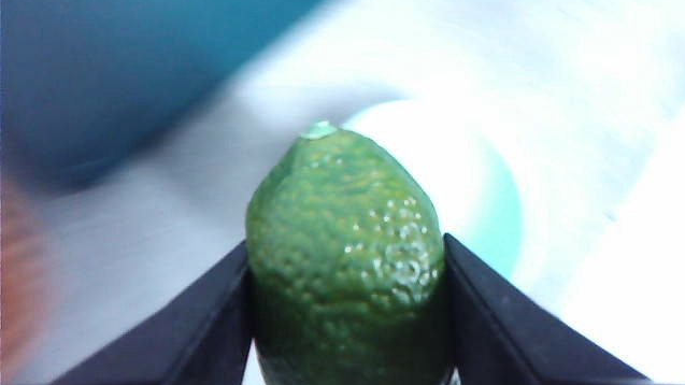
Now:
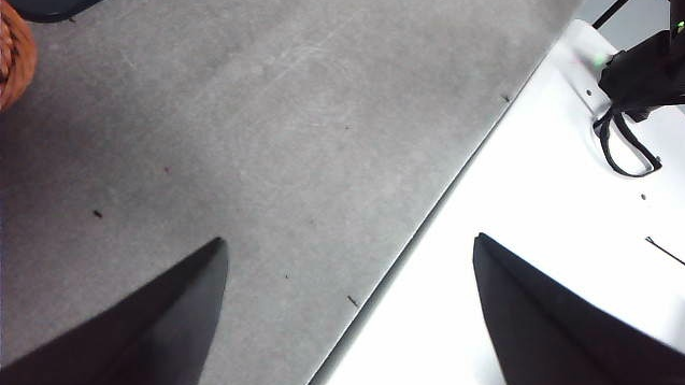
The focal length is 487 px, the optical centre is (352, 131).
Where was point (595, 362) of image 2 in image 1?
on the gripper
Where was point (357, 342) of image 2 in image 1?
out of view
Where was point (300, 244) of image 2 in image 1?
out of view
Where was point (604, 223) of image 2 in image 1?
out of view
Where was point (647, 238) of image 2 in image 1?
out of view
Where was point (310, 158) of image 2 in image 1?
hidden
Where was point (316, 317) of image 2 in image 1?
out of view
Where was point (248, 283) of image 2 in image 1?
out of view
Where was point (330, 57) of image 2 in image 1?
hidden
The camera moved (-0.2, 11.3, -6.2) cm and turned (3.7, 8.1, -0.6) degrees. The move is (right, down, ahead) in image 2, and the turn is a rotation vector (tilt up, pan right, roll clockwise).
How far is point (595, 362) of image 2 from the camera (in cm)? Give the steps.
In image 1: it moves with the camera, so can't triangulate
Estimated depth ≈ 7.0 cm
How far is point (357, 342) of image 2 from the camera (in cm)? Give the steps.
In image 1: out of view, so can't triangulate
Estimated depth ≈ 30.4 cm
